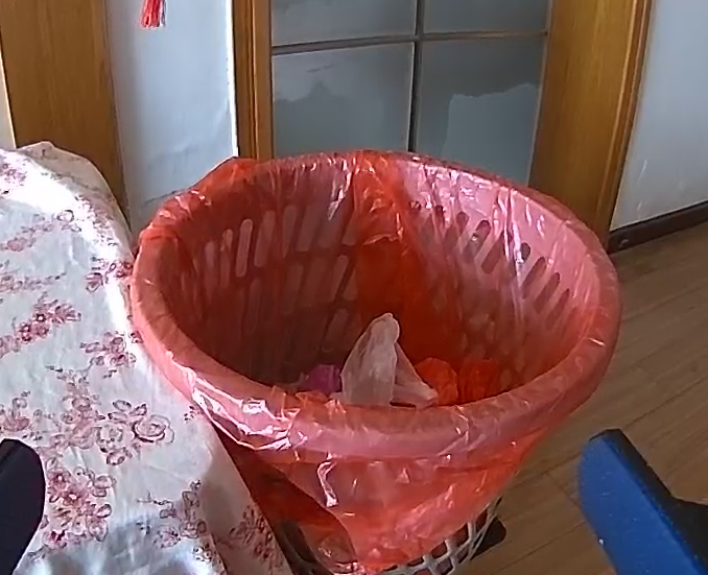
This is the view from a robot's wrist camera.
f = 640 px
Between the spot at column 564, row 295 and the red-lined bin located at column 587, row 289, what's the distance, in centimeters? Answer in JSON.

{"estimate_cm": 4.0}

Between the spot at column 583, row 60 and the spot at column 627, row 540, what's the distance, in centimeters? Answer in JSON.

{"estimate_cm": 167.6}

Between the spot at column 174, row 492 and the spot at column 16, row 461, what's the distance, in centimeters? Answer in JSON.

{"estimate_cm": 15.9}

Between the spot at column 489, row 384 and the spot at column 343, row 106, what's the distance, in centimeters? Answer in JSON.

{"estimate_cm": 110.9}

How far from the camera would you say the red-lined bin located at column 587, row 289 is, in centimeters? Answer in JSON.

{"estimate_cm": 36.9}

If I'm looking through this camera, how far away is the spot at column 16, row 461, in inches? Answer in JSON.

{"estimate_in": 3.7}

